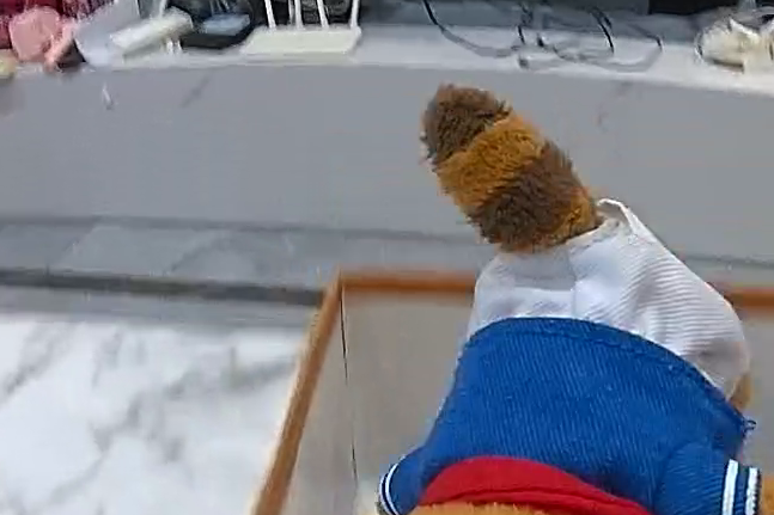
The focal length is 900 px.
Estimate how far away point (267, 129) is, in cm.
141.9
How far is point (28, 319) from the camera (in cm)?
52.4
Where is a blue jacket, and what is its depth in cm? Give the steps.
Pixel: (589, 399)
Endpoints: (439, 413), (738, 452)
Size in pixels = √((738 - 439)² + (452 - 413)²) = 302 px
Real size ≈ 4.6 cm
Depth = focal length · real size / size in pixels = 900 · 4.6 / 302 = 13.7 cm
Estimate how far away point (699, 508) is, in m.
0.118
